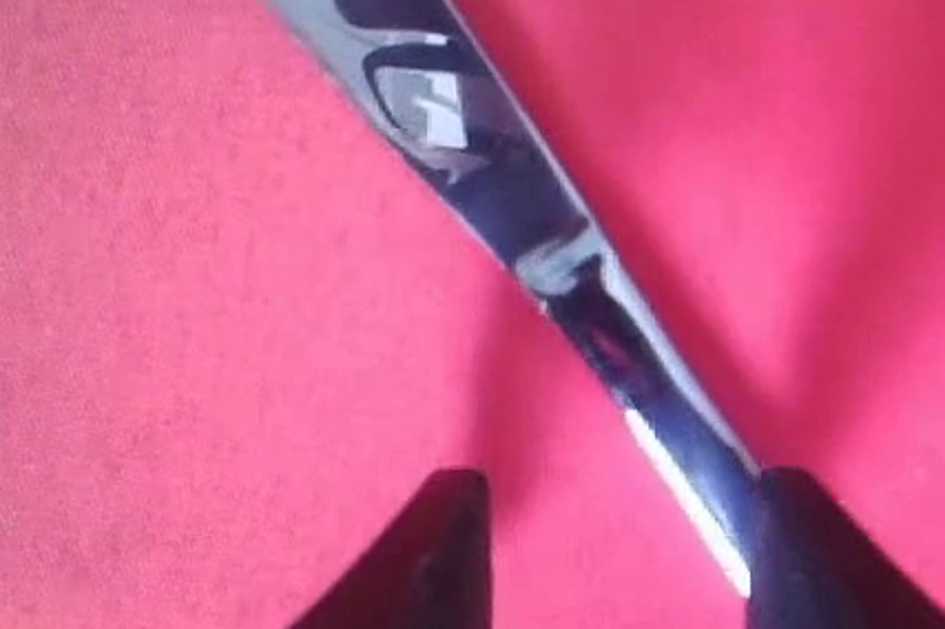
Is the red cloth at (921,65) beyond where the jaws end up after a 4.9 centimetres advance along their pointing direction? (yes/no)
No.

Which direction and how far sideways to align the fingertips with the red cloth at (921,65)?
Right by 0.033 metres.

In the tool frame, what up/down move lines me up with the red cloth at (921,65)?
Up by 0.050 metres.

